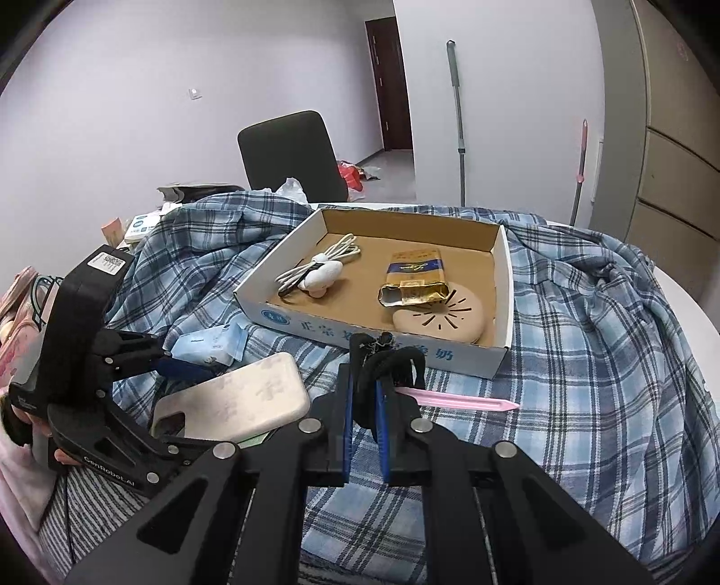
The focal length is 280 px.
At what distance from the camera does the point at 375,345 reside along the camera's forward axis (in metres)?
0.123

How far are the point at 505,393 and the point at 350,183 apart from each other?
2449 millimetres

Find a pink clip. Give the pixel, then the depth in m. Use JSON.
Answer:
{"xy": [455, 399], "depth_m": 0.115}

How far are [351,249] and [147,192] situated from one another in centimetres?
156.1

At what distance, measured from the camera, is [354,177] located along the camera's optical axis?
7.759ft

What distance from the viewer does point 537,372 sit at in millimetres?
185

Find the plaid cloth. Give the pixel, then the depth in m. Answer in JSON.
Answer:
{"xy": [585, 342], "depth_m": 0.188}

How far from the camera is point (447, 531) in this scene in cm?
4.0

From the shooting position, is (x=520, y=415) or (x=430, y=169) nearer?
(x=520, y=415)

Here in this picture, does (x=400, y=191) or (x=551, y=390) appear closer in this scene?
(x=551, y=390)

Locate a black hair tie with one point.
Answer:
[387,360]

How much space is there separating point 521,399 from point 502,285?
108 mm

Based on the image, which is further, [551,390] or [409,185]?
[409,185]

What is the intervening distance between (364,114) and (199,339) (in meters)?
3.782

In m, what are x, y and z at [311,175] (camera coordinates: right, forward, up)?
(-0.191, 1.035, 0.510)

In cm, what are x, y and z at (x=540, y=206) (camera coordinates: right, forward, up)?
(88.2, 107.7, 45.7)

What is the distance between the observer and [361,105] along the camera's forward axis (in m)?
2.946

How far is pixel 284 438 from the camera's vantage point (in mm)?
72

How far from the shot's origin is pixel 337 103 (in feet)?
8.226

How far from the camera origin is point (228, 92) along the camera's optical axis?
137.5 cm

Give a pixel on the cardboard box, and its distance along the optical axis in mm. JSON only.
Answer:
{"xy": [504, 275], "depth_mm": 232}
